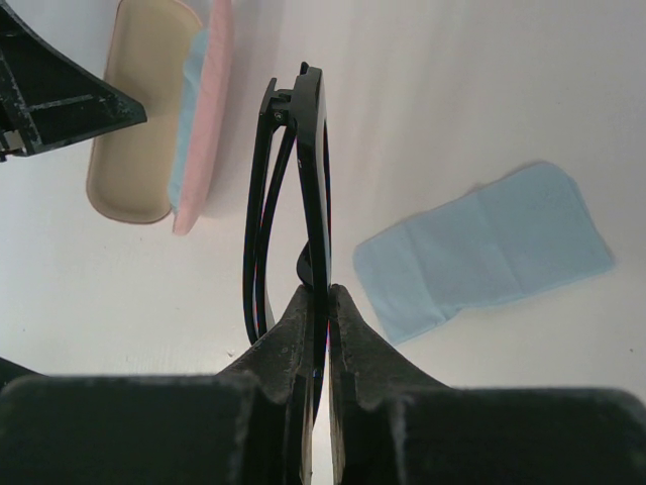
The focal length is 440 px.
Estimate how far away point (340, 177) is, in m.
0.29
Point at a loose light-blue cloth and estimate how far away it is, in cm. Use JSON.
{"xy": [487, 248], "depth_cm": 25.5}
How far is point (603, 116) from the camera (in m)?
0.24
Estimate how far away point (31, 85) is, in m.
0.24
